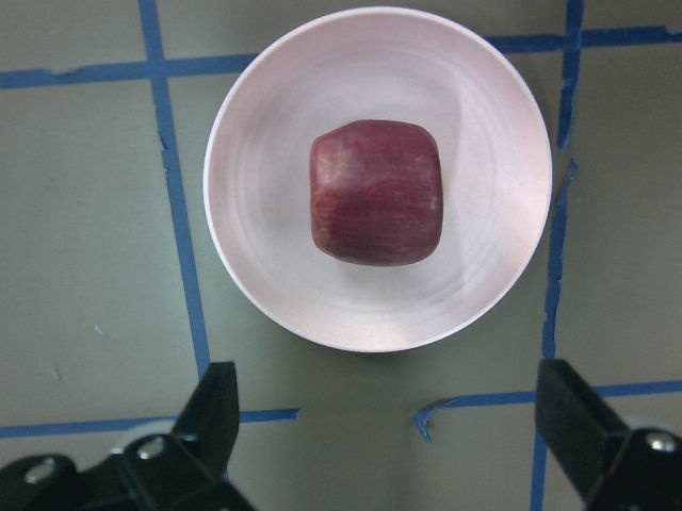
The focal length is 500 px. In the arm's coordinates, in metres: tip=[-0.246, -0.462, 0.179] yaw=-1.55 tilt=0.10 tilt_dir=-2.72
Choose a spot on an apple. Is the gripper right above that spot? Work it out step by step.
Apple: pixel (375, 169)
Going straight down, the gripper lands at: (368, 271)
Offset right in the image ≈ 0.002 m
Offset up in the image ≈ 0.054 m
Image right, in the arm's axes = (cos(yaw), sin(yaw)) = (cos(-1.55), sin(-1.55)) = (0.021, -1.000)
Image up, in the arm's axes = (-sin(yaw), cos(yaw)) = (1.000, 0.021)
Move = offset right × image right + offset up × image up = 0.002 × (0.021, -1.000) + 0.054 × (1.000, 0.021) = (0.054, -0.001) m
New position = tip + move = (-0.246, -0.462) + (0.054, -0.001) = (-0.192, -0.463) m
Distance to move = √(0.054² + (-0.001)²) = 0.054 m
Lined up (within 0.02 m)? 0.054 ≥ 0.02, so no
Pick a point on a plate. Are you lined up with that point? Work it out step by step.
Plate: pixel (368, 63)
Going straight down, the gripper lands at: (368, 271)
Offset right in the image ≈ 0.003 m
Offset up in the image ≈ 0.103 m
Image right, in the arm's axes = (cos(yaw), sin(yaw)) = (cos(-1.55), sin(-1.55)) = (0.021, -1.000)
Image up, in the arm's axes = (-sin(yaw), cos(yaw)) = (1.000, 0.021)
Move = offset right × image right + offset up × image up = 0.003 × (0.021, -1.000) + 0.103 × (1.000, 0.021) = (0.103, -0.001) m
New position = tip + move = (-0.246, -0.462) + (0.103, -0.001) = (-0.143, -0.463) m
Distance to move = √(0.103² + (-0.001)²) = 0.103 m
Lined up (within 0.02 m)? 0.103 ≥ 0.02, so no
